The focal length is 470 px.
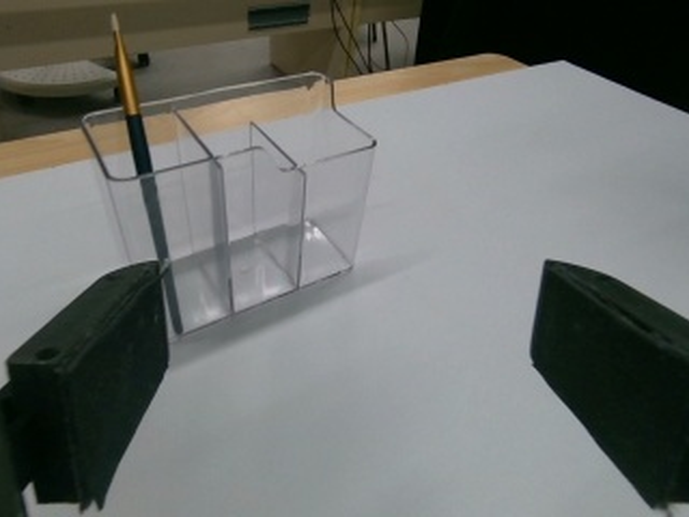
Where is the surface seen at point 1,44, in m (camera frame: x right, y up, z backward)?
(-0.831, 0.520, -1.044)

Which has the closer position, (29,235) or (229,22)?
(29,235)

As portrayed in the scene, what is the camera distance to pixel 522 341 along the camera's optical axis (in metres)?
0.264

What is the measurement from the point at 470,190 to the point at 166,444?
0.924 ft

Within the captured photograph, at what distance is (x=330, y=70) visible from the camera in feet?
5.682

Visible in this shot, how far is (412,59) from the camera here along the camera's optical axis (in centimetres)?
203.2

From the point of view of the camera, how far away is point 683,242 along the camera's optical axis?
1.156 ft

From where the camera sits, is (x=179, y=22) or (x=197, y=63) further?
(x=197, y=63)

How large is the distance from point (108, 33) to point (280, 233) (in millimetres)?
1251

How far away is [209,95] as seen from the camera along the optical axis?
230 mm

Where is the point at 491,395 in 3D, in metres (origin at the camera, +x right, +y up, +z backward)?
(0.071, -0.067, -0.235)

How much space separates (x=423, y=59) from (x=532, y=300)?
56.73 inches

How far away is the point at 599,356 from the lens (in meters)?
0.083

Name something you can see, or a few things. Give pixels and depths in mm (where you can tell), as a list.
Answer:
- organiser [233, 216]: 207 mm
- gold ferrule [130, 95]

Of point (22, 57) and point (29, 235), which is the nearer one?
point (29, 235)

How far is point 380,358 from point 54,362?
19.8cm

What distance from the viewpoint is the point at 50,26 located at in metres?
1.084

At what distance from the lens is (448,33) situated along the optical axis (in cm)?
142.3
